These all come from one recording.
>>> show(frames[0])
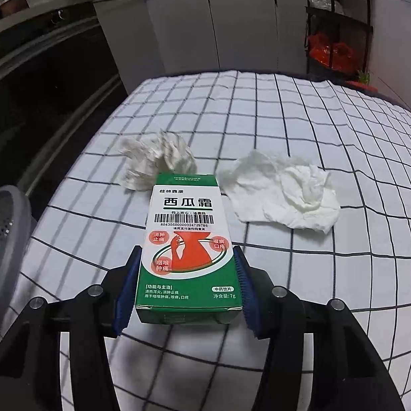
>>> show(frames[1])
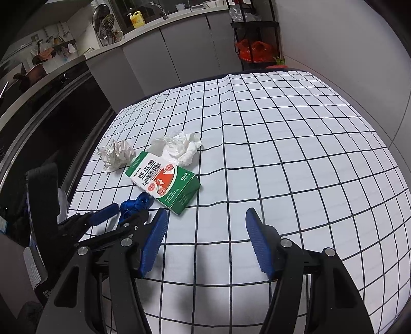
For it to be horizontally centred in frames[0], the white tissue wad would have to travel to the left.
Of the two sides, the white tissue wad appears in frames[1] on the left.
